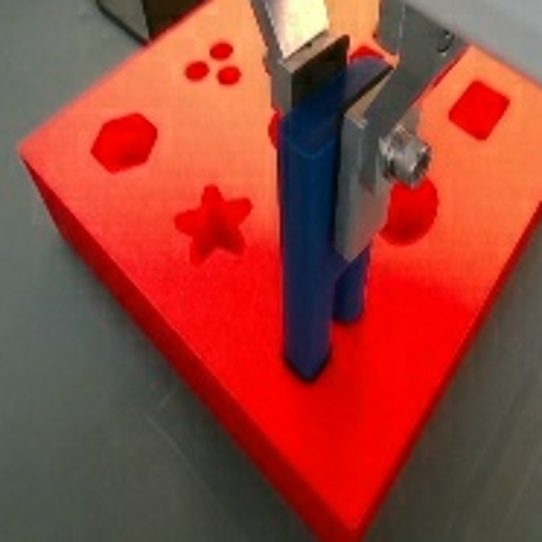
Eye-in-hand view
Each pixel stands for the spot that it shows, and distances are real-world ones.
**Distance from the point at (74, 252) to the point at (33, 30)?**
20.0 cm

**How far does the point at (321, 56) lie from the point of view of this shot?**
12.3 cm

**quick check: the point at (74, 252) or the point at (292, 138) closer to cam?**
the point at (292, 138)

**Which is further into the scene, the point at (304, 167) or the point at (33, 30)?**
the point at (33, 30)

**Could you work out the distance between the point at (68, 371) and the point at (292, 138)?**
18.4 cm

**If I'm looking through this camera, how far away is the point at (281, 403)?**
17.9 cm

